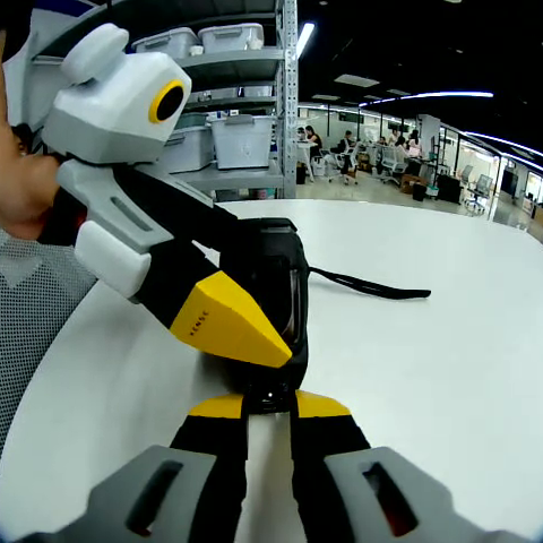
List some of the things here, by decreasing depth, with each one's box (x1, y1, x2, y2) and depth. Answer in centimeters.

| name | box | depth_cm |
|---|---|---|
| white office chair | [320, 149, 344, 182] | 401.7 |
| white office chair | [379, 145, 406, 186] | 400.7 |
| white office chair | [325, 139, 359, 184] | 400.3 |
| cardboard box | [400, 174, 428, 195] | 366.5 |
| gray metal shelf | [183, 96, 276, 112] | 165.7 |
| gray plastic storage bin | [158, 126, 214, 173] | 99.1 |
| gray plastic storage bin | [210, 114, 275, 170] | 95.1 |
| gray metal shelf | [174, 161, 284, 191] | 92.1 |

